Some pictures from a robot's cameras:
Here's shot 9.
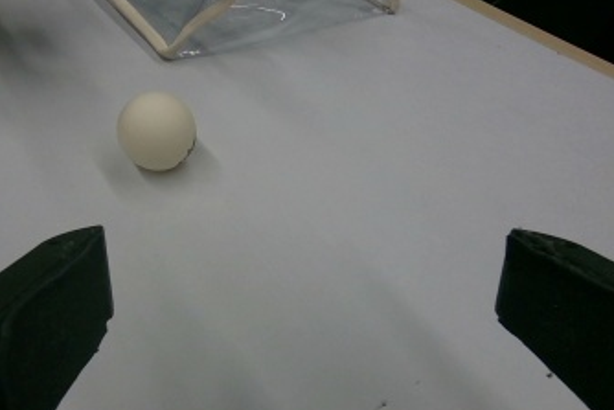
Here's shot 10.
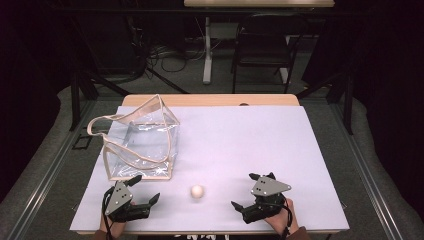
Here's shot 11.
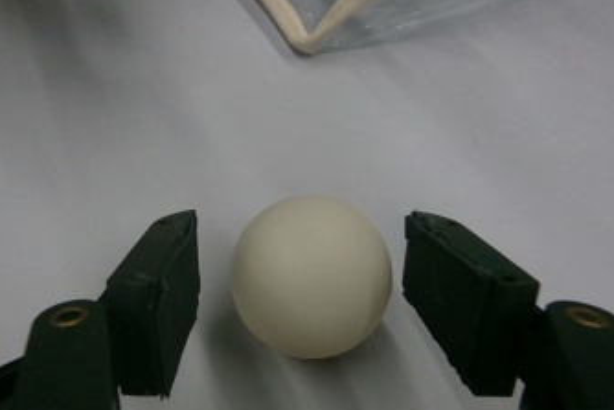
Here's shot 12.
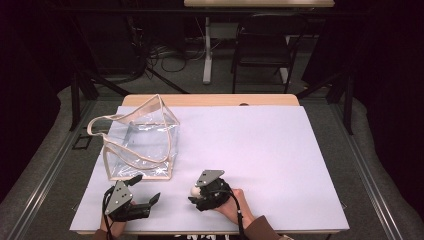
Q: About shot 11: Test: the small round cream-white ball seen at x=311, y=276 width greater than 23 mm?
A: Yes.
